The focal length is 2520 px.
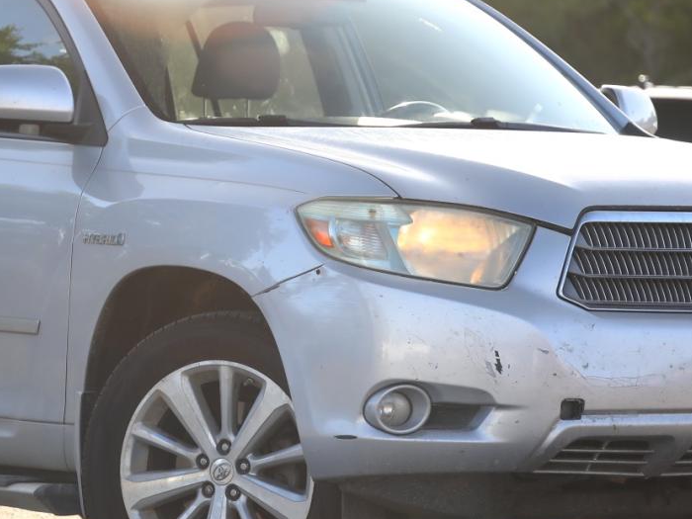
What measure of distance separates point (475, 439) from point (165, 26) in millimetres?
1828

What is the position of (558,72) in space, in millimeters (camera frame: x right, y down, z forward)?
(684, -603, 8190)

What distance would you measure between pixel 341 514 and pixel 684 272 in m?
1.06

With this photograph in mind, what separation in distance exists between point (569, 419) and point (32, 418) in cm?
168

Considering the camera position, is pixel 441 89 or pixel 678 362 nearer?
pixel 678 362

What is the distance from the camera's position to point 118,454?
664 cm

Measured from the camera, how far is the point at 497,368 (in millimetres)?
6143

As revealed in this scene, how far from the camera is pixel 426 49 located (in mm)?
7896

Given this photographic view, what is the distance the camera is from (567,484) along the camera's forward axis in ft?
21.0

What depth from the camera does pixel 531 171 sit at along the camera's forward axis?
6423 millimetres

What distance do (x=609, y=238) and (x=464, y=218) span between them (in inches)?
14.9

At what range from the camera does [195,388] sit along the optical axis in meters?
6.55

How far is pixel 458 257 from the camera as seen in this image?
6220mm

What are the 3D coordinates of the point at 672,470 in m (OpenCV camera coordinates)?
(0.83, 0.53, 6.43)

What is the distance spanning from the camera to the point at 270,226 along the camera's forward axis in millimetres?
6386

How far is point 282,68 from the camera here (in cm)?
745

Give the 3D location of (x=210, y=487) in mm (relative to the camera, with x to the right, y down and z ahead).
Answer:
(-356, 598, 6586)

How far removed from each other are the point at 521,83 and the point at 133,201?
1652 mm

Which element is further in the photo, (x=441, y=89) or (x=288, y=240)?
(x=441, y=89)

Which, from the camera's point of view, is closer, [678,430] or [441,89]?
[678,430]

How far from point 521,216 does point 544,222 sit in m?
0.06
